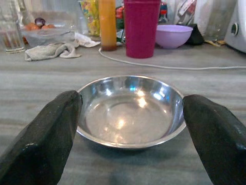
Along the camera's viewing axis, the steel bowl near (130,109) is 23 centimeters out.
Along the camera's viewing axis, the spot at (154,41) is 44 centimeters out.
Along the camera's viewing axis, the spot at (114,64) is 41 centimeters out.
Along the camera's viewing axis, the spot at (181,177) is 15 centimeters out.
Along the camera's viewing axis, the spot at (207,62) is 41 centimeters out.
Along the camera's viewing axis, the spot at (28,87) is 30 centimeters out.
